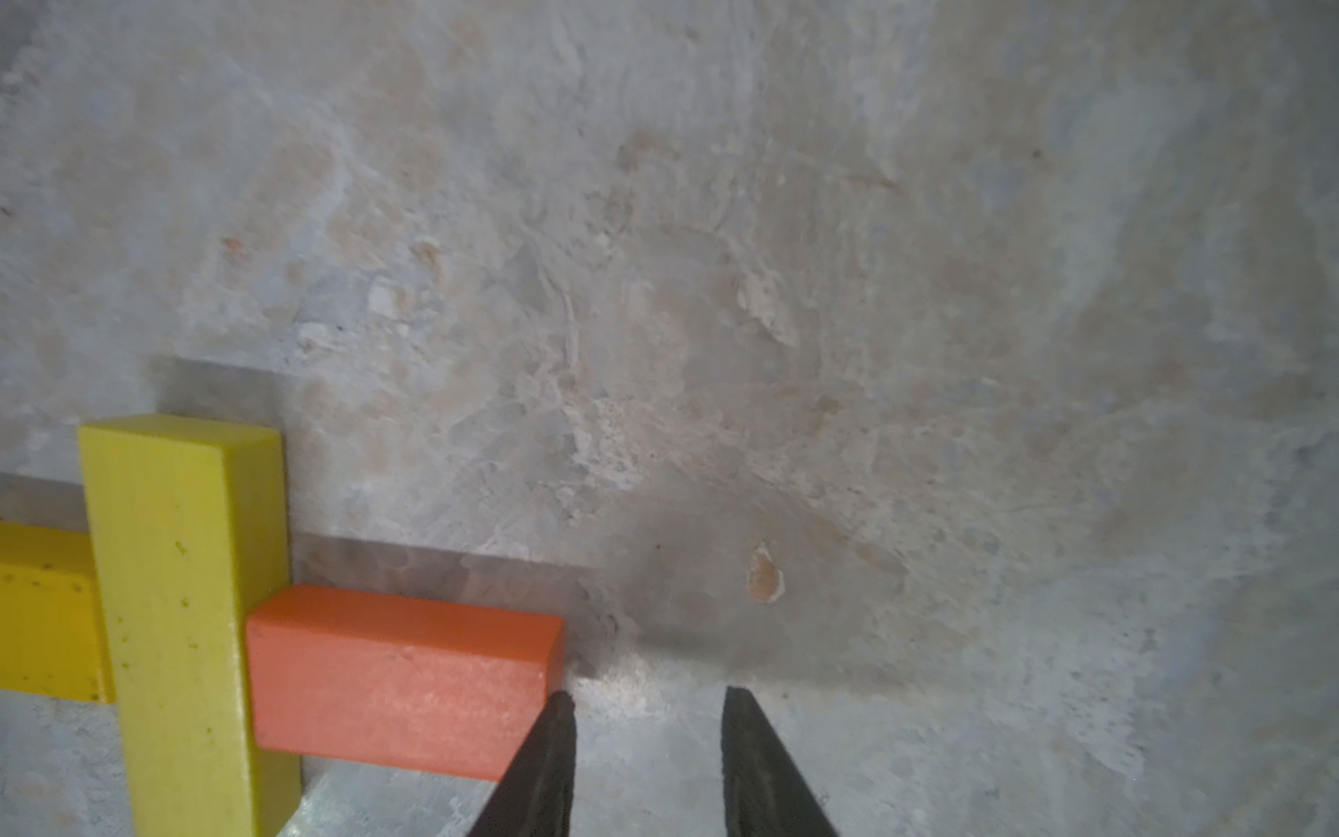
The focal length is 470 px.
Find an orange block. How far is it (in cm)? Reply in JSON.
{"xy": [397, 681], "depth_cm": 9.4}
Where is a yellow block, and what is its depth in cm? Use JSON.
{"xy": [183, 480], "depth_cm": 8.9}
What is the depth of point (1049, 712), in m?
0.103
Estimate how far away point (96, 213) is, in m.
0.095
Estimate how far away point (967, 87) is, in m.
0.082
